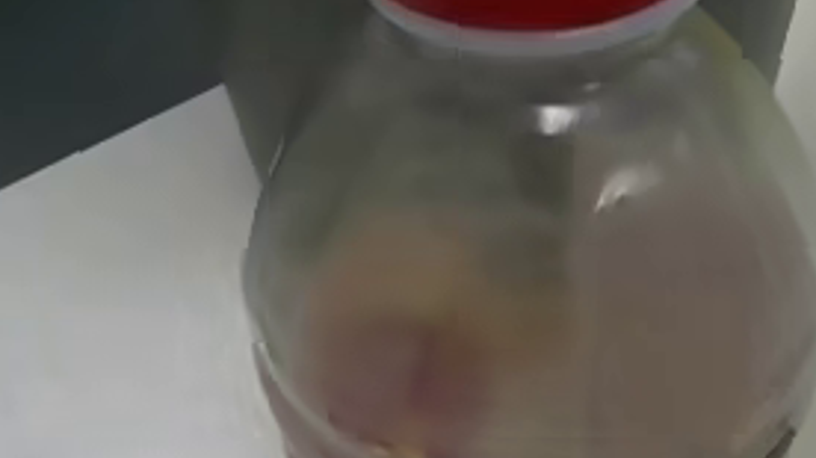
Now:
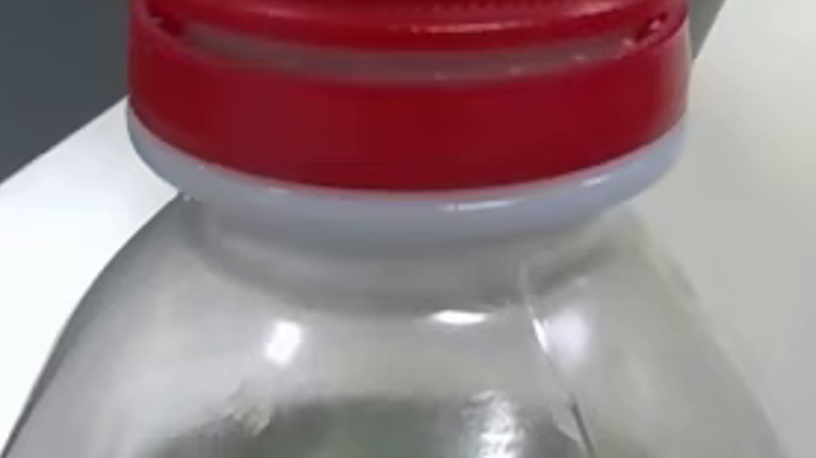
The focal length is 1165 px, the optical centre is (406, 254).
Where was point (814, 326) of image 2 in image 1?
out of view
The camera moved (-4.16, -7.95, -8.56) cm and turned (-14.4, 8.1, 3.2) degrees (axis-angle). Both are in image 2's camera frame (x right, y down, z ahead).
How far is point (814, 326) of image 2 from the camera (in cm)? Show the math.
In image 1: out of view, so can't triangulate
Estimated depth: about 39.8 cm
